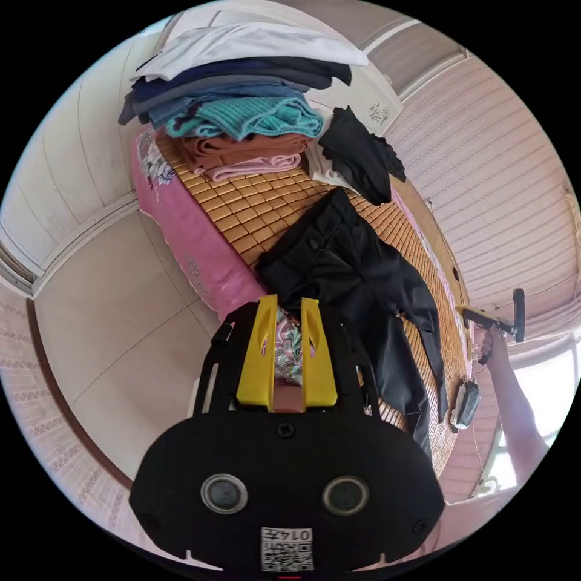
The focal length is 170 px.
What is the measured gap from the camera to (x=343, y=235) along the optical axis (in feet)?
1.073

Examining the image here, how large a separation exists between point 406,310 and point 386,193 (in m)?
0.322

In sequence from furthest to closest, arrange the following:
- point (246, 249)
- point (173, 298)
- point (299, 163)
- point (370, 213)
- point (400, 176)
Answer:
point (400, 176)
point (173, 298)
point (370, 213)
point (299, 163)
point (246, 249)

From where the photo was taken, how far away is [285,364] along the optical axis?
0.268 m

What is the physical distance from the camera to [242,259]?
0.819ft

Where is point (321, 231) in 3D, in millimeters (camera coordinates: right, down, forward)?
(54, -121, 300)

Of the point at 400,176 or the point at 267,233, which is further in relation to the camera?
the point at 400,176

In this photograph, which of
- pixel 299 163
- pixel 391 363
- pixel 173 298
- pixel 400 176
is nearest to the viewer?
pixel 391 363

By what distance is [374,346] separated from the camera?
29.5 cm

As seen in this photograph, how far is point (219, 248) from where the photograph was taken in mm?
246

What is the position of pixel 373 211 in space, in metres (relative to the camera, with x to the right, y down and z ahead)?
(0.280, -0.294, 0.505)

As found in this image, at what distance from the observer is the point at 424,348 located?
0.452m

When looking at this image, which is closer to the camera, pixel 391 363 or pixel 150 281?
pixel 391 363

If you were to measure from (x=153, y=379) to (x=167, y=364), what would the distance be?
0.309 feet

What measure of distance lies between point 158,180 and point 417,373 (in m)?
0.754

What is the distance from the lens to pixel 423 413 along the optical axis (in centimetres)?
35.7

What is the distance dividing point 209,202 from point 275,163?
19.6 centimetres

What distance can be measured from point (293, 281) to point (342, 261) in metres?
0.125

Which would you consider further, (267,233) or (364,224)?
(364,224)

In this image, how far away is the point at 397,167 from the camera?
3.202 feet

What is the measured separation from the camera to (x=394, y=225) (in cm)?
56.6

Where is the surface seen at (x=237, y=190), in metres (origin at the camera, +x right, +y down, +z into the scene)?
(-0.103, -0.202, 0.277)

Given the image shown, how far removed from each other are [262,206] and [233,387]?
0.313 metres
